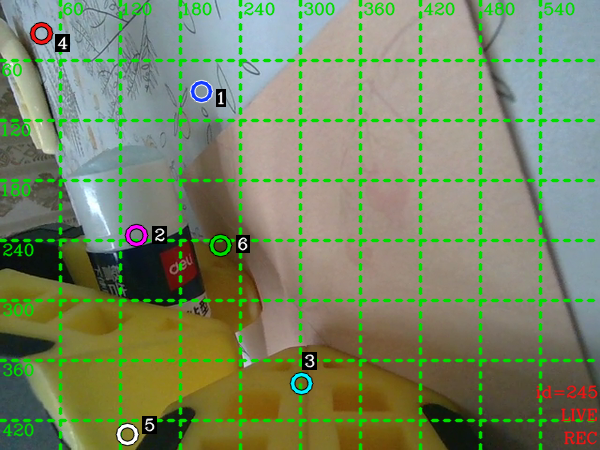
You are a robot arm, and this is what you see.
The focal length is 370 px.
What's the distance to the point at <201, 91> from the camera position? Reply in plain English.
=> The camera is 10.4 cm from the point at <201, 91>.
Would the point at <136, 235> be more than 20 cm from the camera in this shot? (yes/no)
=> No
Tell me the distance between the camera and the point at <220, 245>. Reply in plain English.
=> The depth is 12.5 cm.
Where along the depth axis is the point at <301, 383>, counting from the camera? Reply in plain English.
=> That's 7.1 cm.
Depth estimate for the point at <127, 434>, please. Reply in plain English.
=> Close to 7.4 cm.
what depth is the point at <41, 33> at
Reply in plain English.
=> Roughly 30.3 cm from the viewpoint.
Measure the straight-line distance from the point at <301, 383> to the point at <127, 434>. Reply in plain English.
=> Estimated: 3.8 cm.
